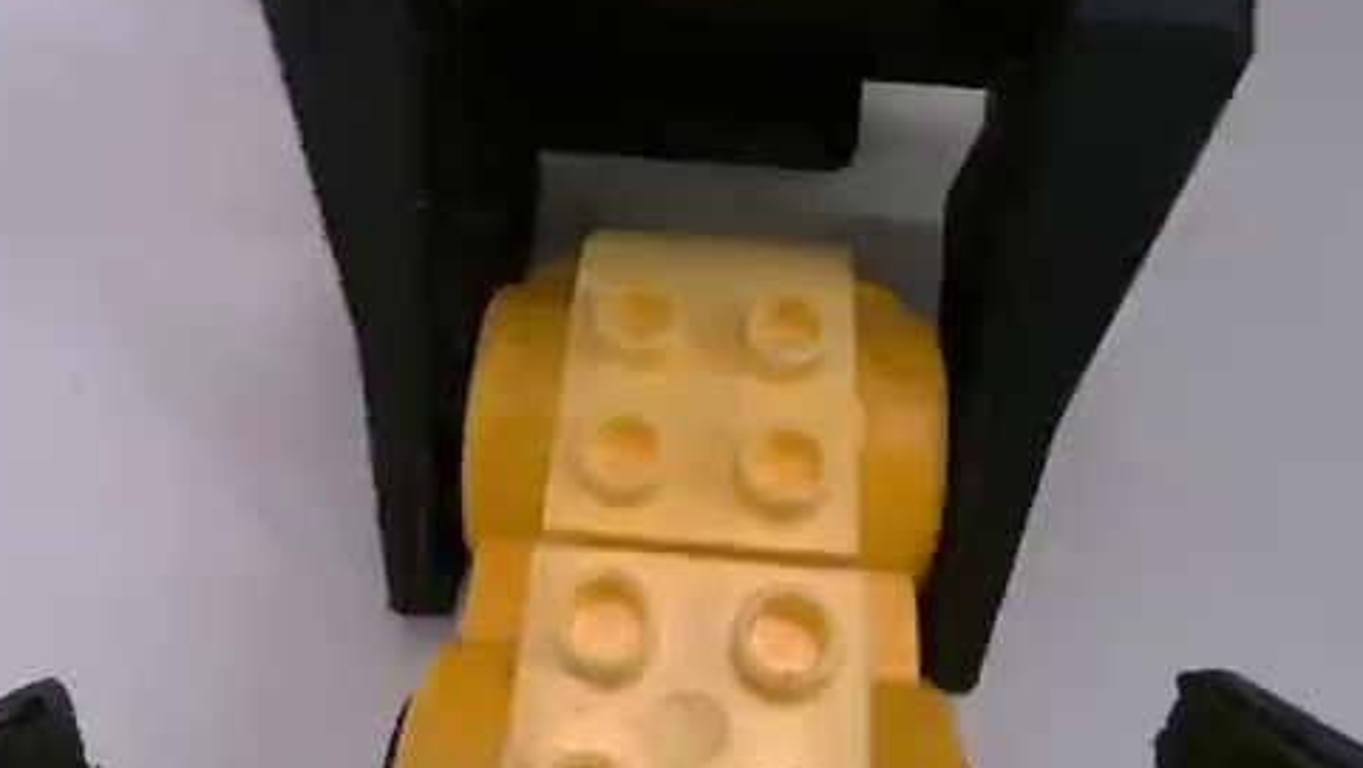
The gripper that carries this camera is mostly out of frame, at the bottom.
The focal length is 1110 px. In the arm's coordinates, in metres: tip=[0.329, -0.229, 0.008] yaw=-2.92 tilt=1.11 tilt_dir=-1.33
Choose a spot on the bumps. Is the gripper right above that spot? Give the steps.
Bumps: at (786, 644)
Where the gripper would land: (631, 765)
Gap right in the picture: about 0.016 m
Gap up in the picture: about 0.012 m
Picture right, in the arm's axes = (cos(yaw), sin(yaw)) = (cos(-2.92), sin(-2.92)) = (-0.976, -0.220)
Picture up, in the arm's axes = (-sin(yaw), cos(yaw)) = (0.220, -0.976)
Move = gap right * picture right + gap up * picture up = 0.016 * (-0.976, -0.220) + 0.012 * (0.220, -0.976) = (-0.013, -0.015) m
Goal = tip + move = (0.329, -0.229) + (-0.013, -0.015) = (0.316, -0.244) m
Length of the move = sqrt((-0.013)^2 + (-0.015)^2) = 0.01985 m
Lined up (within 0.02 m)? 0.01985 < 0.02, so yes
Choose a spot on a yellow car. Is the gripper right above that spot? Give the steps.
Yellow car: at (684, 752)
Where the gripper would land: (631, 765)
Gap right in the picture: about 0.005 m
Gap up in the picture: about 0.001 m
Picture right, in the arm's axes = (cos(yaw), sin(yaw)) = (cos(-2.92), sin(-2.92)) = (-0.976, -0.220)
Picture up, in the arm's axes = (-sin(yaw), cos(yaw)) = (0.220, -0.976)
Move = gap right * picture right + gap up * picture up = 0.005 * (-0.976, -0.220) + 0.001 * (0.220, -0.976) = (-0.005, -0.002) m
Goal = tip + move = (0.329, -0.229) + (-0.005, -0.002) = (0.324, -0.231) m
Length of the move = sqrt((-0.005)^2 + (-0.002)^2) = 0.005 m
Lined up (within 0.02 m)? 0.005 < 0.02, so yes
